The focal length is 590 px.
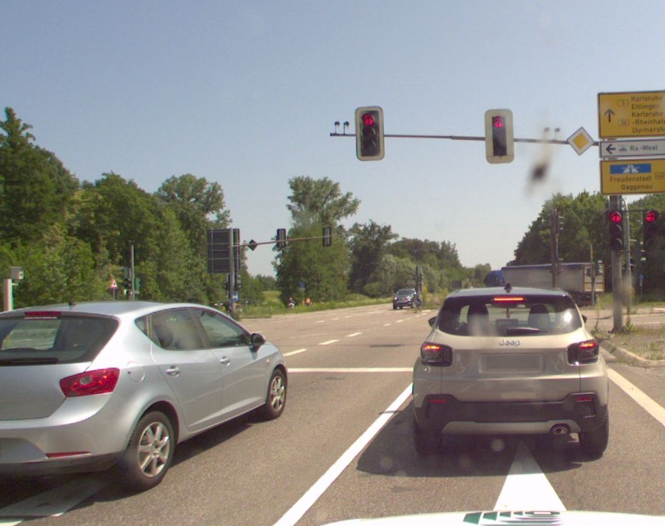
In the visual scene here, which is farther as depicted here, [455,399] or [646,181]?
[646,181]

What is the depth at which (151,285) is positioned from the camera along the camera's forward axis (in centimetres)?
8682

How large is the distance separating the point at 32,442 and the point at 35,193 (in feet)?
242

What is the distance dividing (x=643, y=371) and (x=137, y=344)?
26.3ft

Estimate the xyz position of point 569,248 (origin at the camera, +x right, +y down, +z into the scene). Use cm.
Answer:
(2768, -178, 6505)

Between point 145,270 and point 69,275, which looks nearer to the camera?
point 69,275

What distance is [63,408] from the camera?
478cm

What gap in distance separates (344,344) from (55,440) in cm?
1302

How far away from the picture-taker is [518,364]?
15.9ft

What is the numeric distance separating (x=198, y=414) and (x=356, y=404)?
109 inches

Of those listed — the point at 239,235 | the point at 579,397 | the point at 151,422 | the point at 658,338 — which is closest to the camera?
the point at 579,397

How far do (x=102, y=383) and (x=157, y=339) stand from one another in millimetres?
658

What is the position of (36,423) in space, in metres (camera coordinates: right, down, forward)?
(-1.88, 1.08, 4.71)

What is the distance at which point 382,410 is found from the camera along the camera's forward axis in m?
7.46

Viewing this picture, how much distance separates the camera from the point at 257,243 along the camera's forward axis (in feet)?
147

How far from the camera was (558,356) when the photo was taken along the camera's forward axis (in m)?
4.68

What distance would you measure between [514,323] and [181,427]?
149 inches

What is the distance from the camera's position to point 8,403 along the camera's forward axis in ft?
15.8

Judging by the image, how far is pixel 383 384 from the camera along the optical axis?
375 inches

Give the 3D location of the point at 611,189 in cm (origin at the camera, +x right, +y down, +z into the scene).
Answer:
(775, -207, 1529)

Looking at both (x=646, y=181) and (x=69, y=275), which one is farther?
(x=69, y=275)

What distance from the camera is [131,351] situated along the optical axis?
17.2 ft

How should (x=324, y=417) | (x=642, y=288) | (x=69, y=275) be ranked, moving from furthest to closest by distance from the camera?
(x=69, y=275) → (x=642, y=288) → (x=324, y=417)
